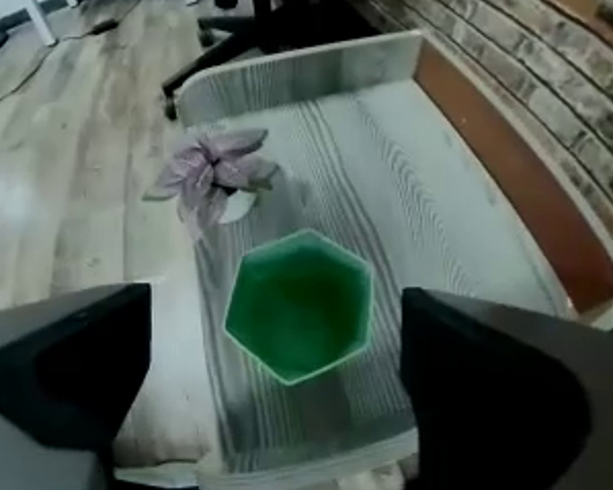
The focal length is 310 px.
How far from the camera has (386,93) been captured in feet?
1.089

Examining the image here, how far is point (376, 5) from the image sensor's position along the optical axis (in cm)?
73.1

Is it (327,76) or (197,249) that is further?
(327,76)

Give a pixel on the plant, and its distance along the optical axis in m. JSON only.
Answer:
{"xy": [216, 169], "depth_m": 0.209}

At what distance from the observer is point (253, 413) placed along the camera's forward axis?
215mm

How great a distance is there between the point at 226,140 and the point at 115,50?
4.088ft

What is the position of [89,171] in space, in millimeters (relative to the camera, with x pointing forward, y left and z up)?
(714, 590, 166)

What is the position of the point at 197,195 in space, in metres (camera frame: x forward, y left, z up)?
(0.204, 0.074, 0.031)

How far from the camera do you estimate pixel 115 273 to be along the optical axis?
61.2 centimetres

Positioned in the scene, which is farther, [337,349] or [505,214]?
[505,214]

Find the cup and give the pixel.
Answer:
(296,304)

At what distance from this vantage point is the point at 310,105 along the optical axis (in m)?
0.324

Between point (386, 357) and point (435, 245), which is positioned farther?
point (435, 245)

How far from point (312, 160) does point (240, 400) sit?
21.2 centimetres

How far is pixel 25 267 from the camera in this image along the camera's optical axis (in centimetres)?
60.2

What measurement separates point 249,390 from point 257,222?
0.433 feet

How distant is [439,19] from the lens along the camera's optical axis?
0.543 meters

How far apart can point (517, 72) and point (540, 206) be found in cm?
38.4

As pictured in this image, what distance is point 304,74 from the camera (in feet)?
0.971
